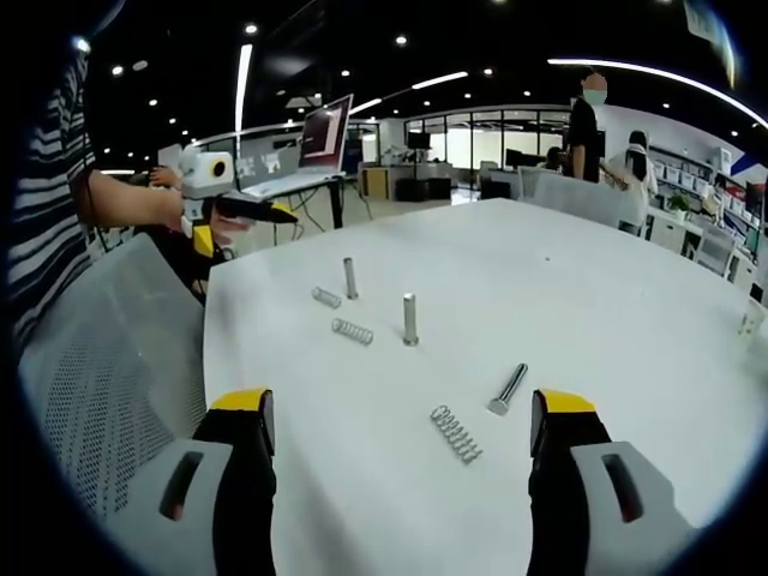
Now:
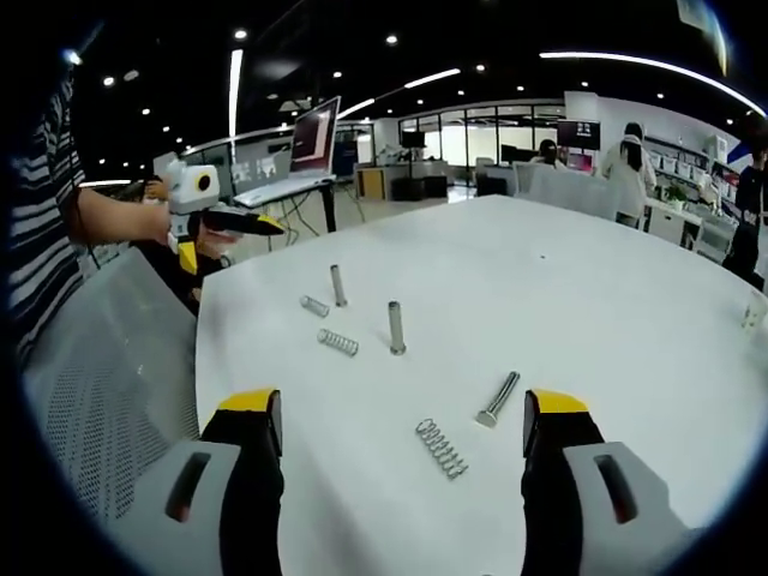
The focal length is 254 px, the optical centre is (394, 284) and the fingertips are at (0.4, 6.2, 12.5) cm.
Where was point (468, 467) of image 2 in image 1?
[482, 452]
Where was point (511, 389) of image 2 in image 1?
[521, 378]
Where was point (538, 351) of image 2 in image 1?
[544, 345]
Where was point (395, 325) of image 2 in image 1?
[409, 318]
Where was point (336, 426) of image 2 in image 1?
[351, 412]
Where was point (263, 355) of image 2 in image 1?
[274, 344]
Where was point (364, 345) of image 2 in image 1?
[378, 334]
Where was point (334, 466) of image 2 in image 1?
[348, 451]
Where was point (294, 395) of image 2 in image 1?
[305, 383]
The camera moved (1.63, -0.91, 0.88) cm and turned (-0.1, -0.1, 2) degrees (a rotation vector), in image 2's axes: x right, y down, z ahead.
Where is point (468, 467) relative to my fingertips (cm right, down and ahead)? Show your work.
Match in image 1: (482, 452)
Lens distortion: too large to triangulate
Estimated depth: about 14.1 cm
Right of the camera: about 5.3 cm
Down from the camera: about 13.0 cm
Offset = (right, down, depth) - fingertips = (5.3, 13.0, 14.1) - (0.4, 6.2, 12.5) = (4.9, 6.8, 1.6) cm
Between the fingers? no
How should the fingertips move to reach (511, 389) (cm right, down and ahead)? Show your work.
Match in image 1: (521, 378)
Lens distortion: large, but it has little effect on this depth
Without the rotation = (521, 378) rotated by (0.1, 0.1, -2) degrees = (525, 373)
Parallax in y = 373 - 389 = -16 px
Pixels from centre = 373 - 284 = 89 px
Depth = (focal length * move down - pixels from centre * move ahead) / parallax = (254 * (-0.91) - 89 * 0.88) / (-16) = (-231.14 - 78.32) / (-16) = -309.46 / (-16) = 19.3 cm
Right of the camera: about 10.3 cm
Down from the camera: about 9.2 cm
Offset = (right, down, depth) - fingertips = (10.3, 9.2, 19.3) - (0.4, 6.2, 12.5) = (9.9, 3.0, 6.8) cm
Between the fingers? no
